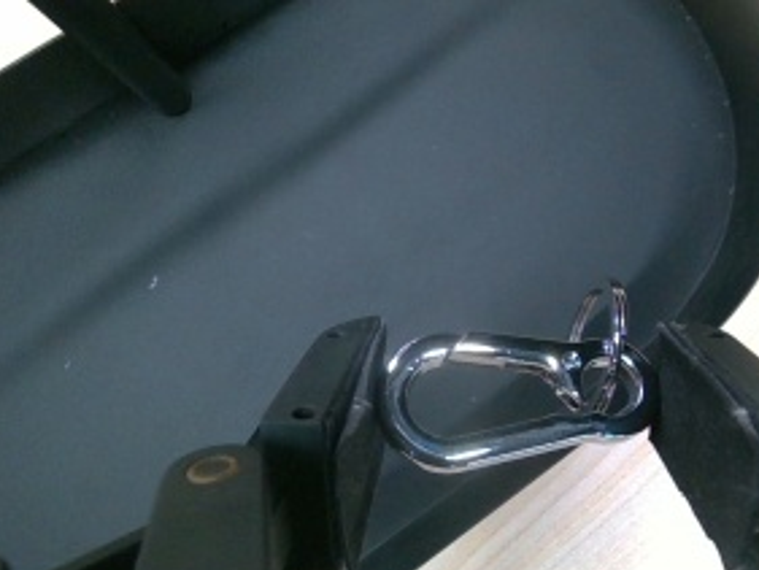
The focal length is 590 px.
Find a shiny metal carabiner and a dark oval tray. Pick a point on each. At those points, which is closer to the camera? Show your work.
Shiny metal carabiner: pixel (592, 425), depth ≈ 9.4 cm
Dark oval tray: pixel (433, 160), depth ≈ 17.8 cm
Depths: 9.4 < 17.8
Closer to the camera: shiny metal carabiner
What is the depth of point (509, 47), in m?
0.18
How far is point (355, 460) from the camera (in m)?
0.08
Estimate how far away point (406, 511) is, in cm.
17.6
